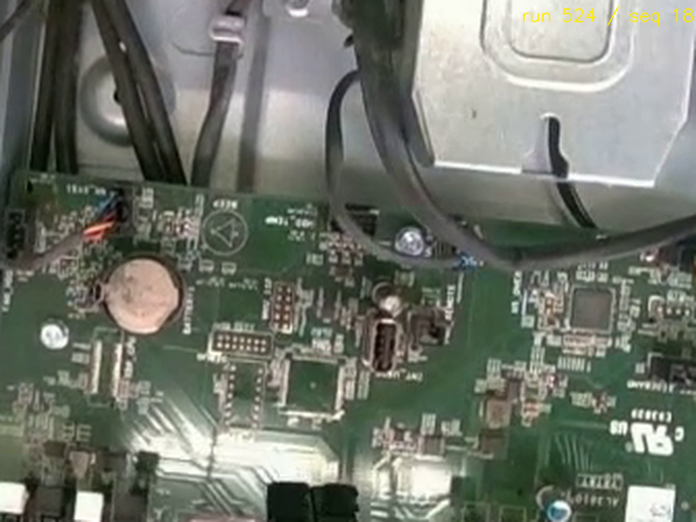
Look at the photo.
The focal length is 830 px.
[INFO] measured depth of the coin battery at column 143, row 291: 0.22 m
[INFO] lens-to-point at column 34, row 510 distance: 0.21 m
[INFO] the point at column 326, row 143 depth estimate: 0.23 m
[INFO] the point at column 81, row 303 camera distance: 0.22 m
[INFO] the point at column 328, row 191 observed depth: 0.23 m
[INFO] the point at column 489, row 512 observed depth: 0.24 m
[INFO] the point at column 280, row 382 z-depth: 0.23 m
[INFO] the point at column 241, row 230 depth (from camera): 0.22 m
